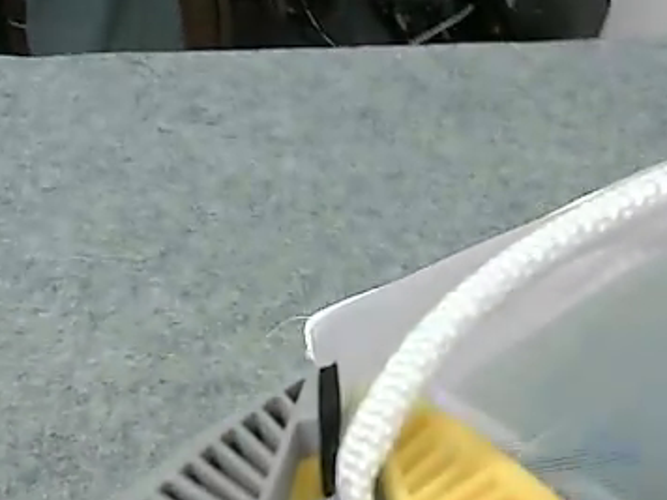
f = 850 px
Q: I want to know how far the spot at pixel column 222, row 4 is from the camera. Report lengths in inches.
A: 52.6 in from the camera.
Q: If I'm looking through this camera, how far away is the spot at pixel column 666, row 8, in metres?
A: Around 1.190 m.
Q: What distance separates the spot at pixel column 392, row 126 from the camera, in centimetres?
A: Approximately 53.8 cm.
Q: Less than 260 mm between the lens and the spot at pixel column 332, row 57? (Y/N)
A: N.
